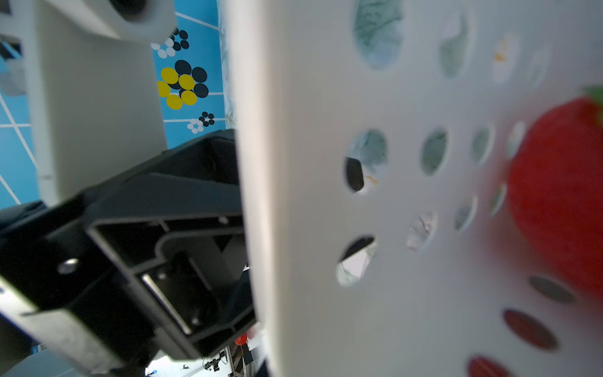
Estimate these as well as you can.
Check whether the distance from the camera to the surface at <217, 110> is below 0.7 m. yes
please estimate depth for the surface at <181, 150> 0.096 m
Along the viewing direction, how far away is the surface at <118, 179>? 0.067 m
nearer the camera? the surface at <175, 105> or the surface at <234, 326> the surface at <234, 326>
